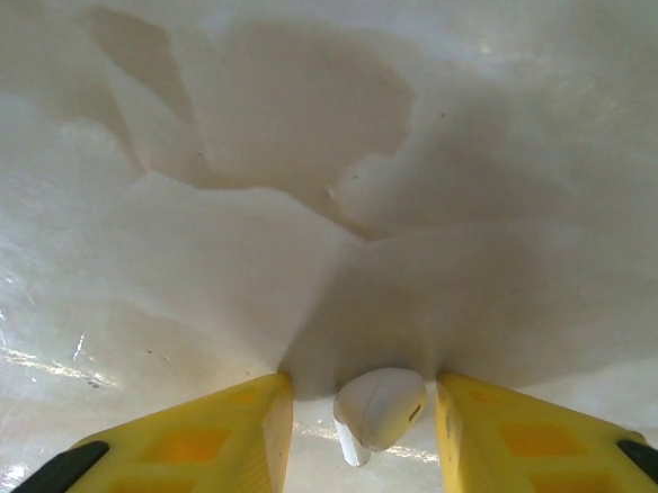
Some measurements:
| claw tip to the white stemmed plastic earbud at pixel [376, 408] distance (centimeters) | 0.9 |
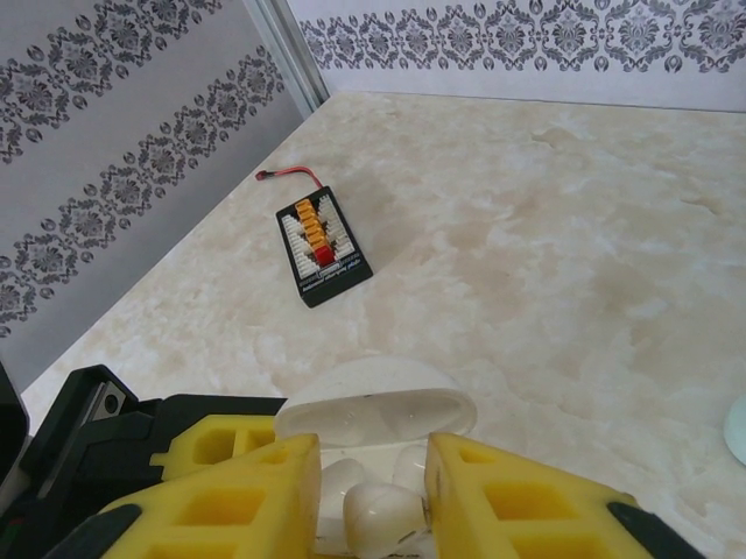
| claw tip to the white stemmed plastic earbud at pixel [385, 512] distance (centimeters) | 1.1 |
